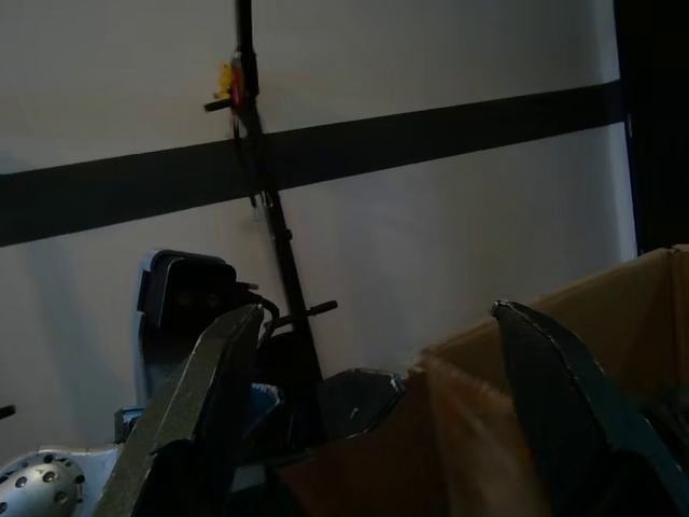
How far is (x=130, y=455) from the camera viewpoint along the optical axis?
69 mm

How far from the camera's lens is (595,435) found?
6.8 cm

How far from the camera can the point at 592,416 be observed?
0.227 feet

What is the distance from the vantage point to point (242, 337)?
0.299 feet

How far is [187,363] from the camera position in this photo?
0.274 ft

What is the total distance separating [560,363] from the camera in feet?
0.266

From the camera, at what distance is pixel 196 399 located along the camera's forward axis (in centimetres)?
7.4

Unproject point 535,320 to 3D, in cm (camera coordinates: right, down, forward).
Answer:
(4.2, 1.5, 9.6)

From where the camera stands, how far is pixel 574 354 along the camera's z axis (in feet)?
0.269

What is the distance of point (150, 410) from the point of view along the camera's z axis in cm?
7.4
